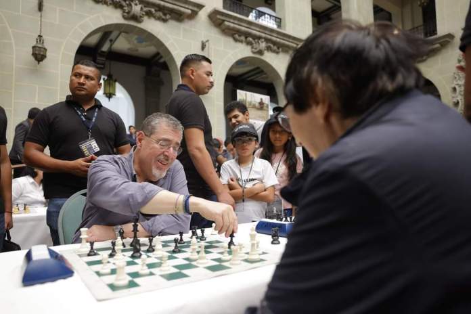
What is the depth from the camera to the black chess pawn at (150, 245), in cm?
154.8
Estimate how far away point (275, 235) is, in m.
1.767
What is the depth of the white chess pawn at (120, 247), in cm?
145.1
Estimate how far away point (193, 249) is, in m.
1.433
